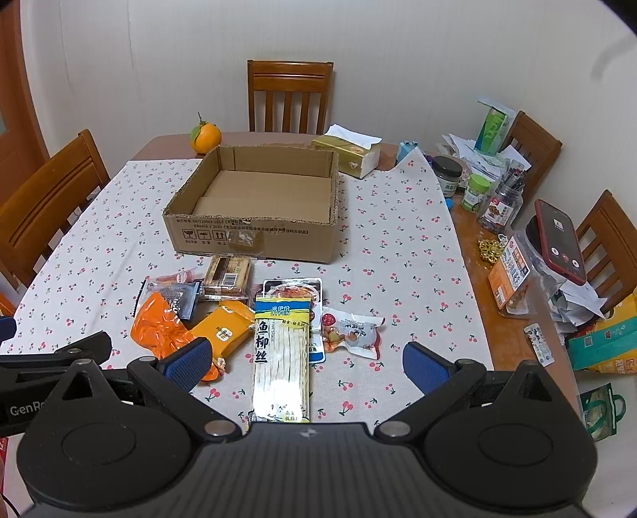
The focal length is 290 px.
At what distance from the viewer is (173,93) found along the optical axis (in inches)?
48.21

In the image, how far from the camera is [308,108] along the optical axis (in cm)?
123.8

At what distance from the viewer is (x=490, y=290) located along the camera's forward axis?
1.440 ft

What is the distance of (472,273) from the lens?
1.516ft

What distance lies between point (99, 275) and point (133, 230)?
11.3cm

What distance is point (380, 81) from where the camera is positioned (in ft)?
3.81

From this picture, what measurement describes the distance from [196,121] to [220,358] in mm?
1461

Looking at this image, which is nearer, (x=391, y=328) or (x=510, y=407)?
(x=510, y=407)

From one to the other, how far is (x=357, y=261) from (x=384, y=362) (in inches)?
6.68

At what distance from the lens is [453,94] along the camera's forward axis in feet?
3.76

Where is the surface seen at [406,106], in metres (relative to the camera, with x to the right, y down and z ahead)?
(0.485, -0.817, 1.242)

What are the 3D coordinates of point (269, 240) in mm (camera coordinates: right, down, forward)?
(-55, -46, 419)

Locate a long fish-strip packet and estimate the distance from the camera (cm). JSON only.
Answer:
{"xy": [282, 354], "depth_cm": 32.9}

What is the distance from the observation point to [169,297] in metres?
0.34

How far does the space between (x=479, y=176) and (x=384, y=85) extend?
915 mm

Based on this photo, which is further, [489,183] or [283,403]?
[489,183]

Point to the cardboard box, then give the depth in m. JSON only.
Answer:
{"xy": [254, 238], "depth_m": 0.417}

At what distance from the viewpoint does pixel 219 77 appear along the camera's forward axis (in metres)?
1.17

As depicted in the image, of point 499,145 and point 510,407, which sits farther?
point 499,145
